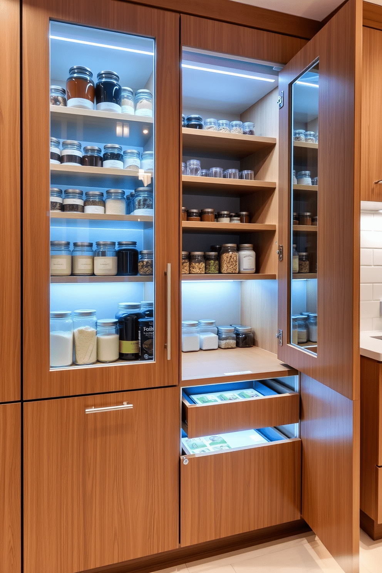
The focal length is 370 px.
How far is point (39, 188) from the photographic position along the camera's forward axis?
1.31 meters

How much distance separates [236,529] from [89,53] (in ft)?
6.72

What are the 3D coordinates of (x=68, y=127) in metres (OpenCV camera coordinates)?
(-0.47, -0.61, 1.41)

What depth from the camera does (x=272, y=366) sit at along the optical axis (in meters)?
1.73

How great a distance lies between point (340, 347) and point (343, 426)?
307mm

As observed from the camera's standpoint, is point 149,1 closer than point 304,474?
Yes

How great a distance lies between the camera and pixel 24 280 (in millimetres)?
1307

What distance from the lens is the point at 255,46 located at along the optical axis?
1608 mm

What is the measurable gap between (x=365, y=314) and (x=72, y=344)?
1689 mm

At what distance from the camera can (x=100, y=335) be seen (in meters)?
1.48

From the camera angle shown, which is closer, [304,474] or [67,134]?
[67,134]

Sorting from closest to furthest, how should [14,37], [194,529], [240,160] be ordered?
[14,37] < [194,529] < [240,160]

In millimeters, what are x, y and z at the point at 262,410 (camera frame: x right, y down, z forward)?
(316, 552, 1637)

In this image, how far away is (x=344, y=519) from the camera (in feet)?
4.42

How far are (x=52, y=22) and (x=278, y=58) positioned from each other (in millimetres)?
952

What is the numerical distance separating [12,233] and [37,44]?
664 mm

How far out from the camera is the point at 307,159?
1556mm

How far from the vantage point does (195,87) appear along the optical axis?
1.95m

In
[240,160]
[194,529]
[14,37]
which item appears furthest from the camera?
[240,160]

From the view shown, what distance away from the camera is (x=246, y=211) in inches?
81.7

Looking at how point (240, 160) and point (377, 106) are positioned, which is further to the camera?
point (240, 160)

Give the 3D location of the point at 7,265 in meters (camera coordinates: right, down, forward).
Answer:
(-0.64, -0.07, 1.29)

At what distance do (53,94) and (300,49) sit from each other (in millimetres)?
1031
